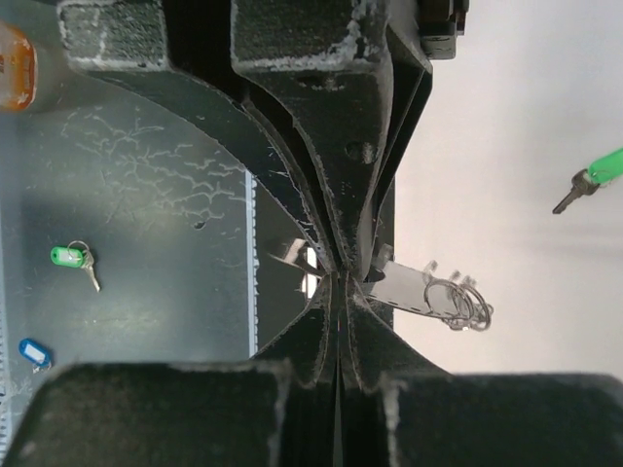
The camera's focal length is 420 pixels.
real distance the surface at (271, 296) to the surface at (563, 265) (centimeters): 30.9
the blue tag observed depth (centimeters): 55.5
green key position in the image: (601, 173)
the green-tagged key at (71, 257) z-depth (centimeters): 52.7
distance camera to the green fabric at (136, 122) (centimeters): not found
